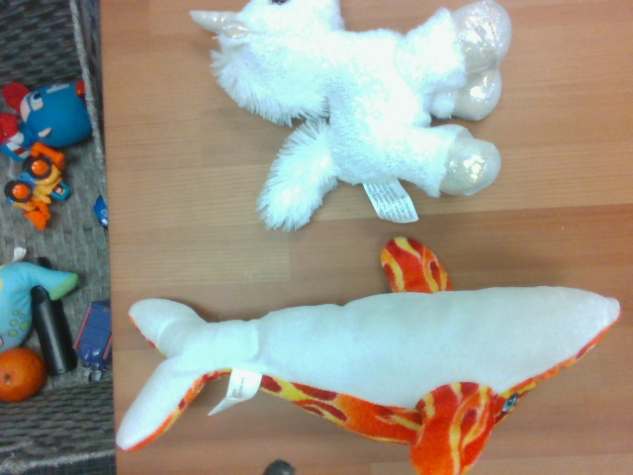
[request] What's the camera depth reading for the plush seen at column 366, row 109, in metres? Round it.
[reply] 0.38 metres
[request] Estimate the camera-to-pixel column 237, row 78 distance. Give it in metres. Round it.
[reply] 0.41 metres
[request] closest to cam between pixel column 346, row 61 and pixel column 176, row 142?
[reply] pixel column 346, row 61
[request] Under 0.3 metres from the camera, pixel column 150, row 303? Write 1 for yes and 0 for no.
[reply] 0
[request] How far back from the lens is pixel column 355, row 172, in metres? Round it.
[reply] 0.40 metres
